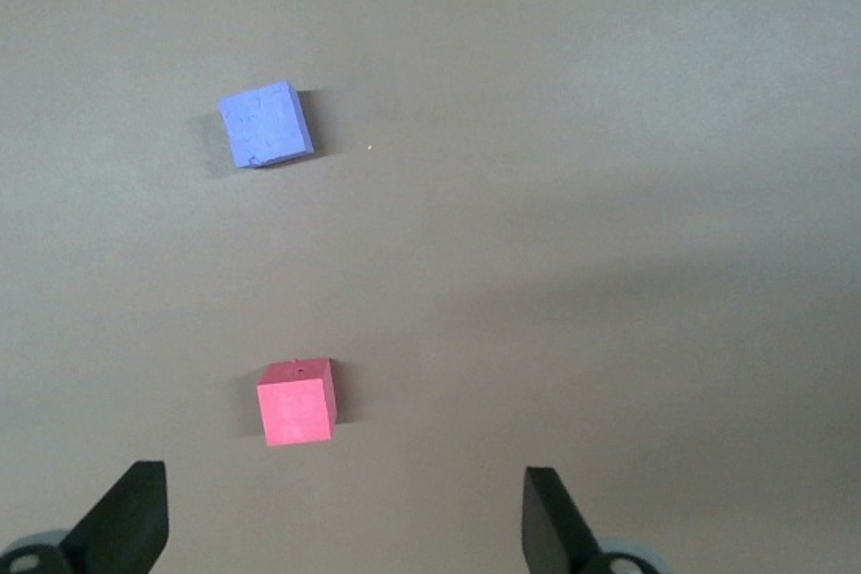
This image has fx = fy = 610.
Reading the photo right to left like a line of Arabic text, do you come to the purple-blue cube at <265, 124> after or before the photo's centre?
after
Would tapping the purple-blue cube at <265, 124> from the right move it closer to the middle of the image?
no
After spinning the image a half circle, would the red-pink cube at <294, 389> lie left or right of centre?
right
